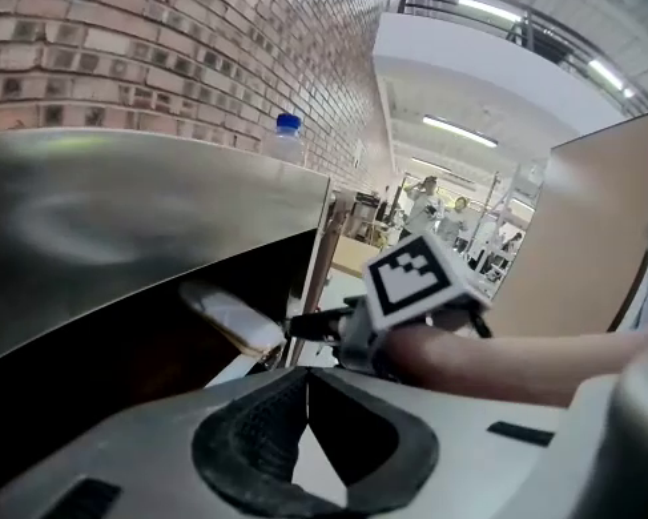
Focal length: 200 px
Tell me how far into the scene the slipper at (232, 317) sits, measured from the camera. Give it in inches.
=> 13.9 inches
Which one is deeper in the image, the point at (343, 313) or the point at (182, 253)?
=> the point at (343, 313)
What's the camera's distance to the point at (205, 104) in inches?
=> 19.5 inches
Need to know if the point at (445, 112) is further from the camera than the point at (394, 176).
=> nope
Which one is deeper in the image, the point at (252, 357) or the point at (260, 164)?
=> the point at (252, 357)
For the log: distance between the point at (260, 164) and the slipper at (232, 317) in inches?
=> 12.2 inches
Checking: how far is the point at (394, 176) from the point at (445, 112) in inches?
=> 82.9 inches
